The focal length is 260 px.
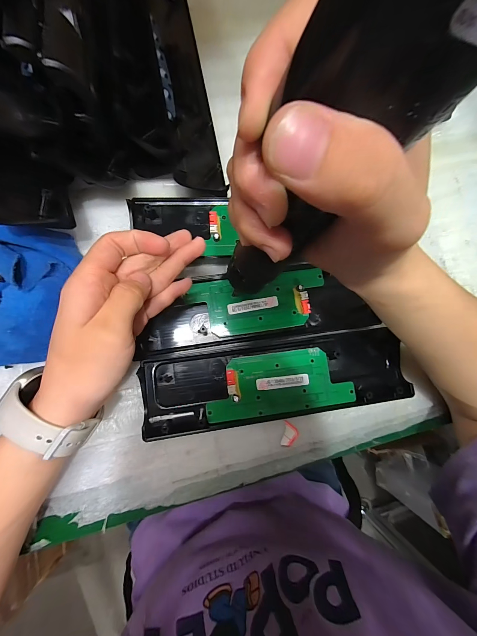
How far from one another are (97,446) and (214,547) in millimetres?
148

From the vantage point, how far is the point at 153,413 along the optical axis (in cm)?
23.4

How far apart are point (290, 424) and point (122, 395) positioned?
0.158m

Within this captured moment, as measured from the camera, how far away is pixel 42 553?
0.654 m

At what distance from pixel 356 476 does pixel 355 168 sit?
48.47 inches

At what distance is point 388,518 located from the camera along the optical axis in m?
0.895

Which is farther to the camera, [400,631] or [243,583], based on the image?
[243,583]

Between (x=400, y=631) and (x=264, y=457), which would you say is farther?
(x=264, y=457)

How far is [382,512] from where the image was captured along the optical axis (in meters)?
0.930

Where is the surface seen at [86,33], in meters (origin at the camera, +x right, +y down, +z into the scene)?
(-0.112, -0.209, 0.194)

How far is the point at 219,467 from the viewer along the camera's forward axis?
24.4 centimetres

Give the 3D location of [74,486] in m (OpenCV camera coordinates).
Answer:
(-0.137, 0.140, 0.220)

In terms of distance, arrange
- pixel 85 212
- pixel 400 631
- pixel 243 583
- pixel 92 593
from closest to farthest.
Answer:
pixel 400 631 → pixel 243 583 → pixel 85 212 → pixel 92 593

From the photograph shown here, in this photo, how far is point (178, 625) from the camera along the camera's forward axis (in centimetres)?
19.8

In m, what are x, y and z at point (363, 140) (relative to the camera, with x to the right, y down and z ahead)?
(0.029, -0.042, 0.062)

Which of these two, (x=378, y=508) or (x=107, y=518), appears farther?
(x=378, y=508)

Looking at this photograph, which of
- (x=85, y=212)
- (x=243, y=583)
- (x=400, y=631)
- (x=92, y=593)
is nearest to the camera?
(x=400, y=631)

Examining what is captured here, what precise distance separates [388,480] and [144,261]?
3.646 feet

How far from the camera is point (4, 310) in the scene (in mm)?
239

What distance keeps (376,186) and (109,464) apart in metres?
0.270

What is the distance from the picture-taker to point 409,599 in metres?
0.174

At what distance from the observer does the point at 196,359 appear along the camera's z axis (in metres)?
0.252

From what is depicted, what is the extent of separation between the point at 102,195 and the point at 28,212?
71mm
